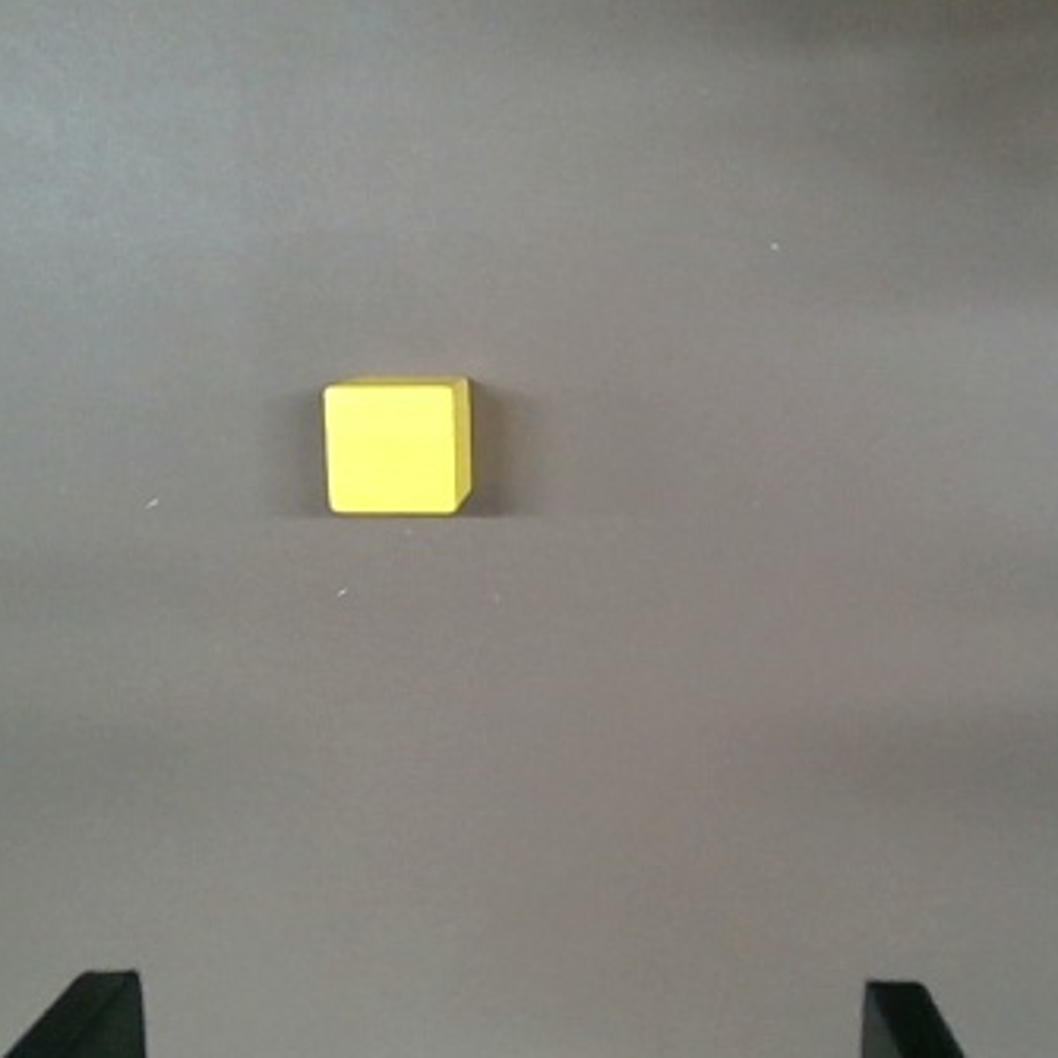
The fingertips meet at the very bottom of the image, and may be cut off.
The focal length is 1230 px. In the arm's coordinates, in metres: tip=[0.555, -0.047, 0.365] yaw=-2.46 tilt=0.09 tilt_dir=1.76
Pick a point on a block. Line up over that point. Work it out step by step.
Block: at (396, 450)
Where the gripper would land: (597, 541)
Gap right in the picture: about -0.076 m
Gap up in the picture: about 0.045 m
Picture right, in the arm's axes = (cos(yaw), sin(yaw)) = (cos(-2.46), sin(-2.46)) = (-0.777, -0.630)
Picture up, in the arm's axes = (-sin(yaw), cos(yaw)) = (0.630, -0.777)
Move = gap right * picture right + gap up * picture up = -0.076 * (-0.777, -0.630) + 0.045 * (0.630, -0.777) = (0.087, 0.013) m
New position = tip + move = (0.555, -0.047) + (0.087, 0.013) = (0.642, -0.034) m
Length of the move = sqrt(0.087^2 + 0.013^2) = 0.088 m
Already lined up (within 0.02 m)? 0.088 >= 0.02, so no
